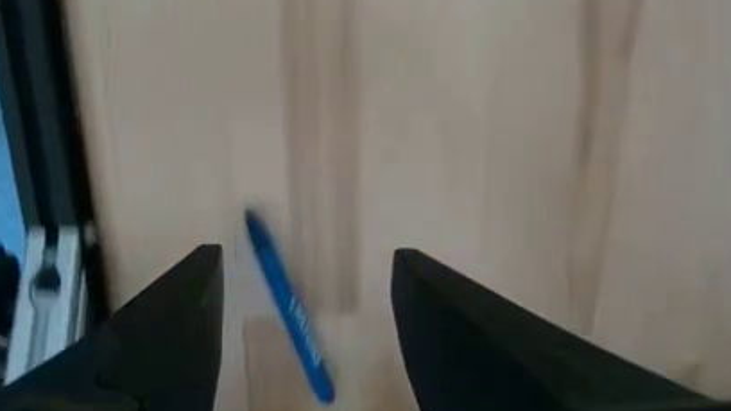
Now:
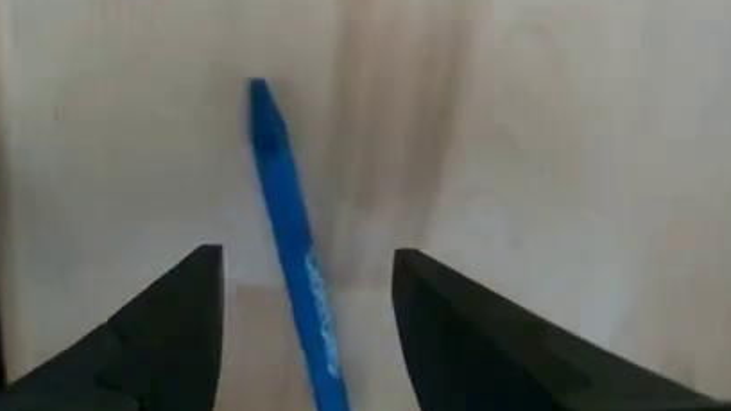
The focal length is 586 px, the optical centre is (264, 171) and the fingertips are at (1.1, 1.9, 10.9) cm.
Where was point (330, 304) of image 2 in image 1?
[310, 324]
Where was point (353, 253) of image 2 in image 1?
[318, 296]
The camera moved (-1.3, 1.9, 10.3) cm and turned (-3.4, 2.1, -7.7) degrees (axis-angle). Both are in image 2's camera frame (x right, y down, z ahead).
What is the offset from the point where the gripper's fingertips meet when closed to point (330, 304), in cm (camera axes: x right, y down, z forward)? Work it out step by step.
Same point in image 1: (310, 324)
Lens distortion: small
Corrected for the turn = (310, 324) rotated by (3.4, -2.1, 7.7) degrees = (270, 291)
Disparity in x = 270 − 330 = -60 px
Pixels from centre = 270 − 264 = 6 px
Depth = (focal length × move right − pixels from centre × move ahead) ÷ disparity = (586 × (-1.3) − 6 × 10.3) ÷ (-60) = (-761.8 − 61.8) ÷ (-60) = -823.6 ÷ (-60) = 13.7 cm
Right of the camera = (x − centre x) × depth ÷ focal length = (330 − 264) × 13.7 ÷ 586 = 1.5 cm
Down from the camera = (y − centre y) × depth ÷ focal length = (304 − 171) × 13.7 ÷ 586 = 3.1 cm
From the fingertips = (right, down, depth) − fingertips = (1.5, 3.1, 13.7) − (1.1, 1.9, 10.9) = (0.4, 1.2, 2.8) cm
If I closed now, would that point be between the fingertips? no
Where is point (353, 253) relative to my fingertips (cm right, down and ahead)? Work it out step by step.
Same point in image 1: (318, 296)
Lens distortion: small
Corrected for the turn = (318, 296) rotated by (3.4, -2.1, 7.7) degrees = (281, 264)
Disparity in x = 281 − 353 = -72 px
Pixels from centre = 281 − 264 = 17 px
Depth = (focal length × move right − pixels from centre × move ahead) ÷ disparity = (586 × (-1.3) − 17 × 10.3) ÷ (-72) = (-761.8 − 175.1) ÷ (-72) = -936.9 ÷ (-72) = 13.0 cm
Right of the camera = (x − centre x) × depth ÷ focal length = (353 − 264) × 13.0 ÷ 586 = 2.0 cm
Down from the camera = (y − centre y) × depth ÷ focal length = (253 − 171) × 13.0 ÷ 586 = 1.8 cm
From the fingertips = (right, down, depth) − fingertips = (2.0, 1.8, 13.0) − (1.1, 1.9, 10.9) = (0.9, -0.1, 2.1) cm
If I closed now, would that point be between the fingertips? no
